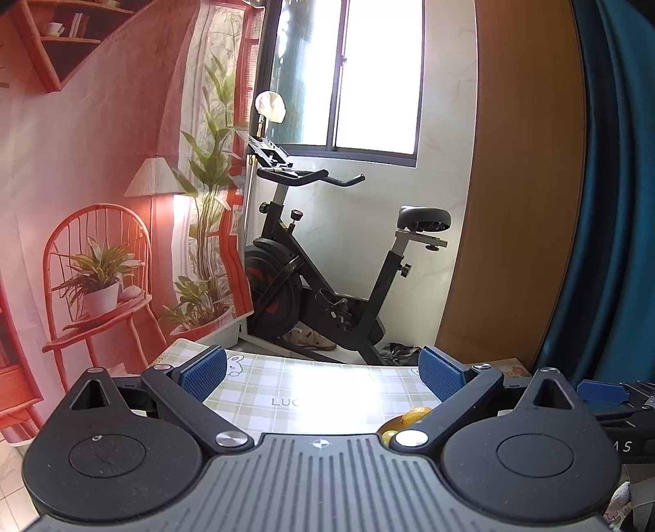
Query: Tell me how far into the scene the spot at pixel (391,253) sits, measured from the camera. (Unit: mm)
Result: 1120 mm.
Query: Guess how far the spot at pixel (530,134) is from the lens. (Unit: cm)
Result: 56.2 cm, roughly.
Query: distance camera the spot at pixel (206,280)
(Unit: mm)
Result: Approximately 1190 mm.
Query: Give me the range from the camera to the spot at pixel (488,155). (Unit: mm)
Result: It's 628 mm away.
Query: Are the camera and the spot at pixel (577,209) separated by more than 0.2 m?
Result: Yes
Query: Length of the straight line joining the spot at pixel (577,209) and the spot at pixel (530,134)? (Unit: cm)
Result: Around 21.7 cm.
